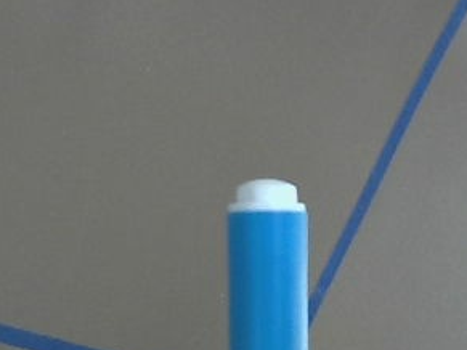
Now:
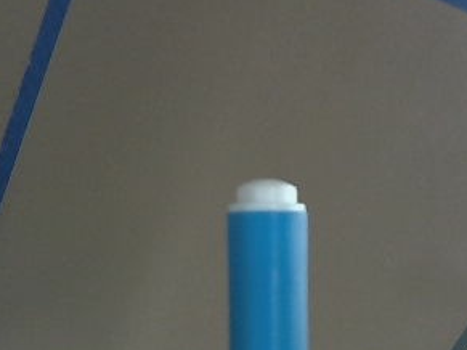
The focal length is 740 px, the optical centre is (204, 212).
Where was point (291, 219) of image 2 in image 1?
moved
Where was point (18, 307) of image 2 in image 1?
out of view
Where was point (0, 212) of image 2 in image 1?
out of view
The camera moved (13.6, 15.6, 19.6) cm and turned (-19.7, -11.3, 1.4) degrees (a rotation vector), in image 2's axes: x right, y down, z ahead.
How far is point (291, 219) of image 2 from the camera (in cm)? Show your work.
Match in image 1: it moved, so can't triangulate
Depth ~ 12.5 cm
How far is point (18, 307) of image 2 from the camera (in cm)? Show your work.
Match in image 1: out of view, so can't triangulate
Depth ~ 42.3 cm
